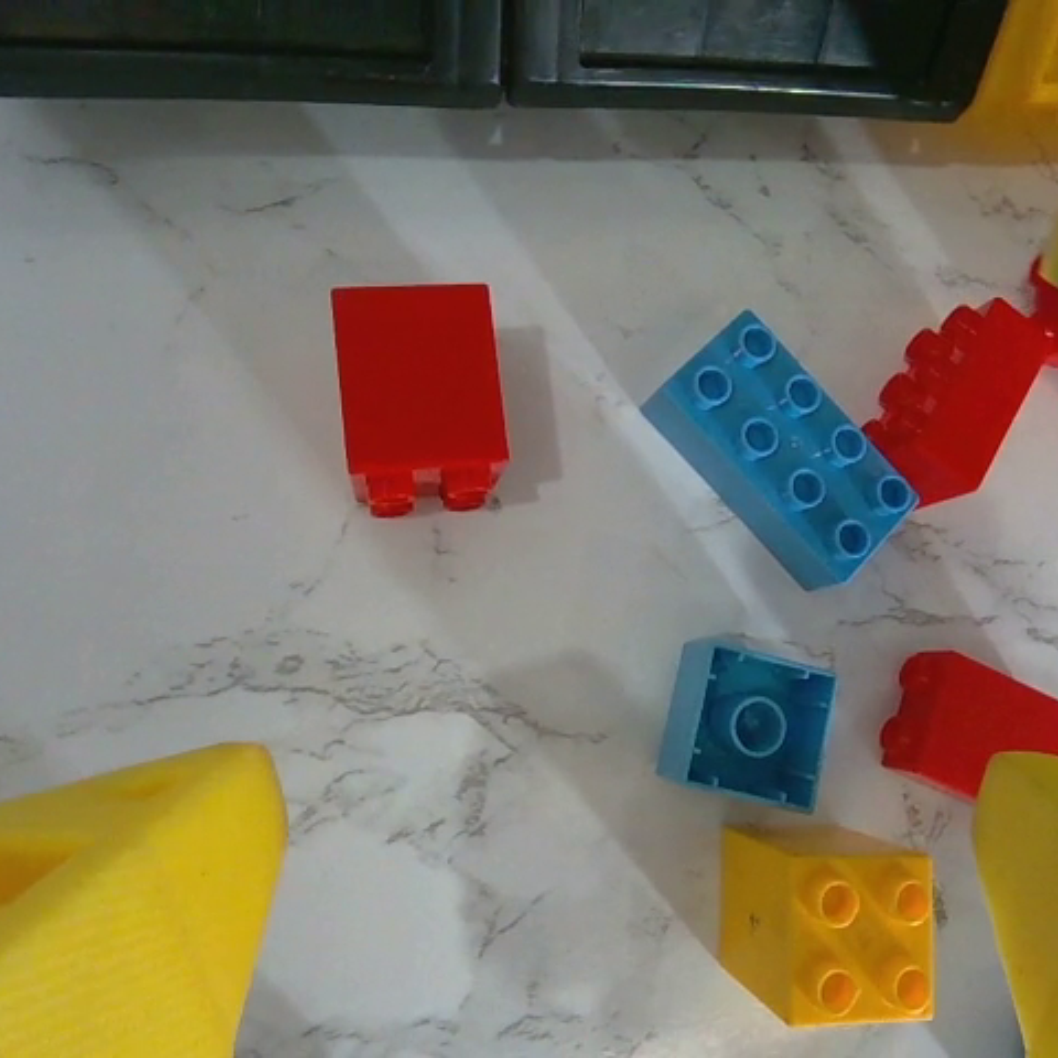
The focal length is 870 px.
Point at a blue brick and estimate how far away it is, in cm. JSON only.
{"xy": [787, 461], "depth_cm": 20.4}
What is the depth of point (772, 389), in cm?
20.6
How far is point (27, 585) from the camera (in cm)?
17.7
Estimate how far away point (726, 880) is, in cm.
20.0
